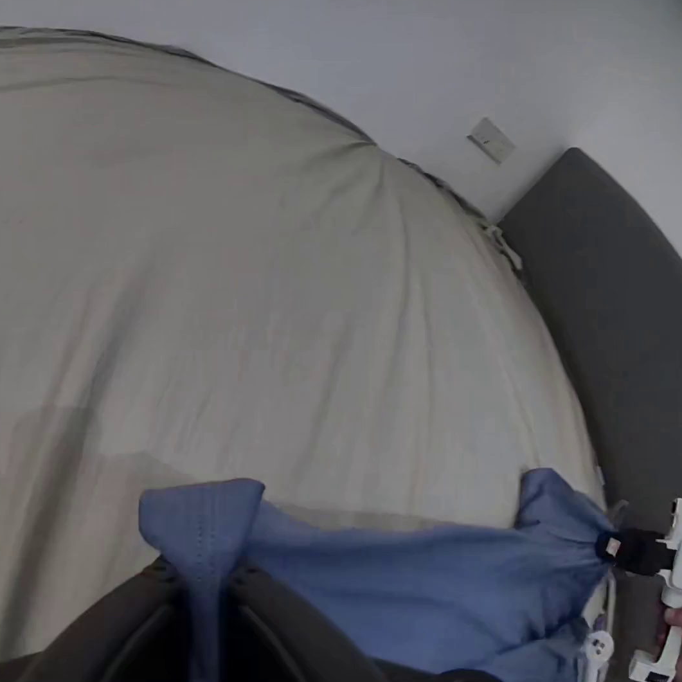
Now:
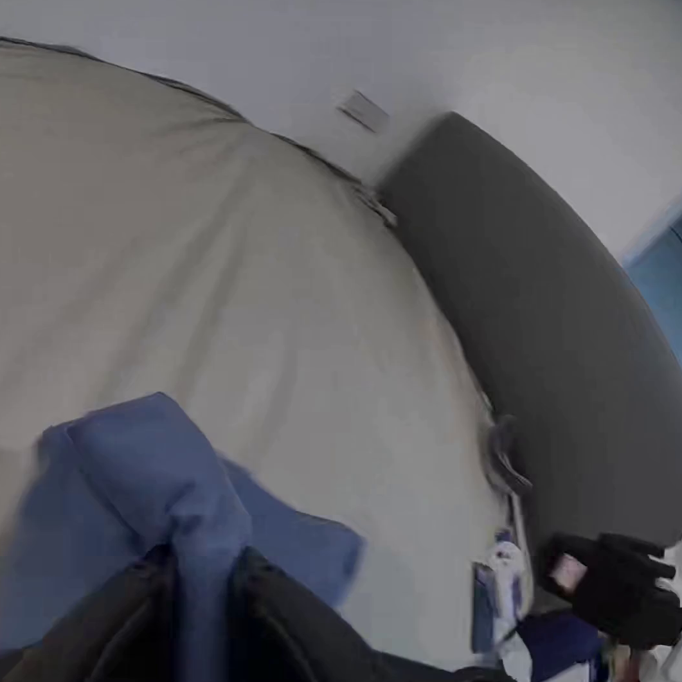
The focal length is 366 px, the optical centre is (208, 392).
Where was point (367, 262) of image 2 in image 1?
[514, 328]
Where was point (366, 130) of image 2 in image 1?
[490, 160]
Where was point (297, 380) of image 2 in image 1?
[491, 507]
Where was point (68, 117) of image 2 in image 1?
[220, 141]
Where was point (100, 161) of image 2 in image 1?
[280, 212]
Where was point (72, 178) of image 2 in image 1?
[261, 240]
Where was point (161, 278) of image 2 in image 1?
[386, 398]
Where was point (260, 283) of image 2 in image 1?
[456, 386]
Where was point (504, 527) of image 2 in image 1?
[601, 611]
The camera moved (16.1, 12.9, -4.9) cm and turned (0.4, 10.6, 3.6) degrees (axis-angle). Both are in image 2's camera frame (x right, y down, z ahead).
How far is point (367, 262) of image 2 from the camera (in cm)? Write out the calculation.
Match in image 1: (514, 328)
Lens distortion: too large to triangulate
Estimated depth ≈ 76.6 cm
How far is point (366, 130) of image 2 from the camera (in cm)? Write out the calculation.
Match in image 1: (490, 160)
Lens distortion: too large to triangulate
Estimated depth ≈ 103.6 cm
